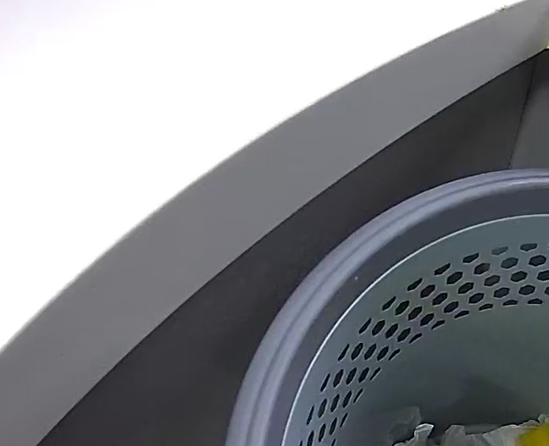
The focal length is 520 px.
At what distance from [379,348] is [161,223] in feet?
0.45

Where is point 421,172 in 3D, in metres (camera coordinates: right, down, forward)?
(0.064, -0.024, 0.225)

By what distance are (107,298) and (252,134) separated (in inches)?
2.13

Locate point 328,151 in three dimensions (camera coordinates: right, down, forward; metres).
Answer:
(0.015, -0.022, 0.156)

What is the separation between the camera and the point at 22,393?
0.380 feet

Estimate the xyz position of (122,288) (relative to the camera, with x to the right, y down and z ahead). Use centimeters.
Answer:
(-3.8, 1.4, 12.6)

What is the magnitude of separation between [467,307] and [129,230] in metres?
0.18

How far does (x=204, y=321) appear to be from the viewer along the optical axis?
168 mm

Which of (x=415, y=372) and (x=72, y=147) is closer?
(x=72, y=147)

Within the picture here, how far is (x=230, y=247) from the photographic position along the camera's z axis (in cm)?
14.9

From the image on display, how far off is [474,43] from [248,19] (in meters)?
0.08

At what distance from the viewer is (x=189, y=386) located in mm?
179

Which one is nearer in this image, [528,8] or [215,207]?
[215,207]

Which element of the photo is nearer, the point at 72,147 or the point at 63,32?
the point at 72,147

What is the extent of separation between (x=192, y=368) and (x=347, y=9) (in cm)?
13.6

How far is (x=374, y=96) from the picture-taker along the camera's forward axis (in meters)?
0.15

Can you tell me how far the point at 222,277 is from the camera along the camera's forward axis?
16.4 cm

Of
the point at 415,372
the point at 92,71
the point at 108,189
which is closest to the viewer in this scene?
the point at 108,189

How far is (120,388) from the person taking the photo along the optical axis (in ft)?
0.50

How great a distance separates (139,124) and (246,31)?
0.05 meters

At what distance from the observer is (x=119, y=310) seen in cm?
13.0

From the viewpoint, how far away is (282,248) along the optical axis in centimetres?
17.9

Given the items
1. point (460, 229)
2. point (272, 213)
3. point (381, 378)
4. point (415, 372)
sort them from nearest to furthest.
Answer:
point (272, 213) → point (460, 229) → point (381, 378) → point (415, 372)
